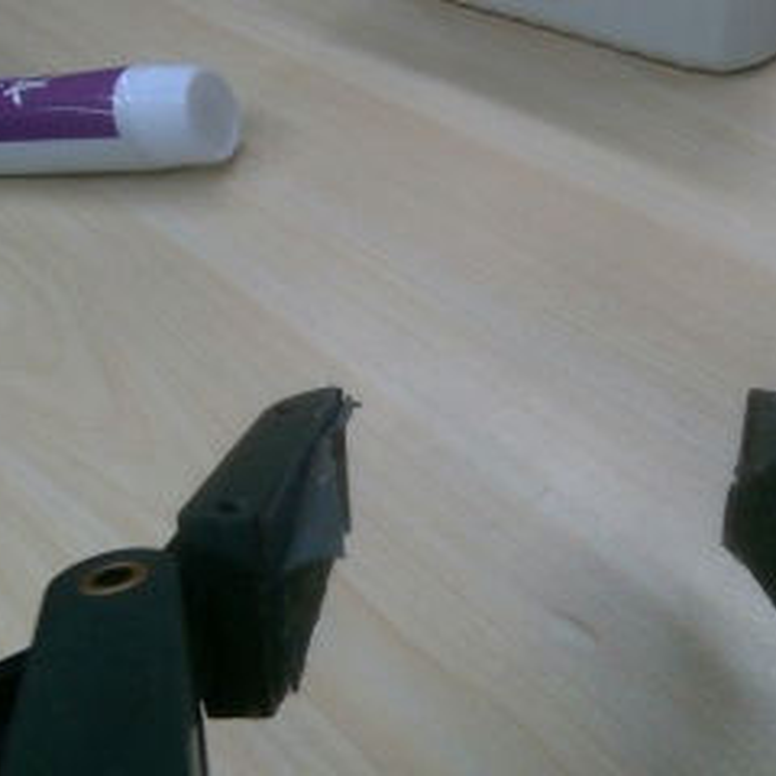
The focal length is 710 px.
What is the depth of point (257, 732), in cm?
13.1
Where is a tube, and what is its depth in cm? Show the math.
Location: (143, 118)
Edge pixels: (13, 80), (17, 174)
Apparent size = √((17 − 13)² + (174 − 80)²) = 94 px
Actual size ≈ 2.8 cm
Depth = focal length × actual size / apparent size = 710 × 2.8 / 94 = 21.1 cm
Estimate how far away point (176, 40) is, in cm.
26.3
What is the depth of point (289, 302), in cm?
18.6
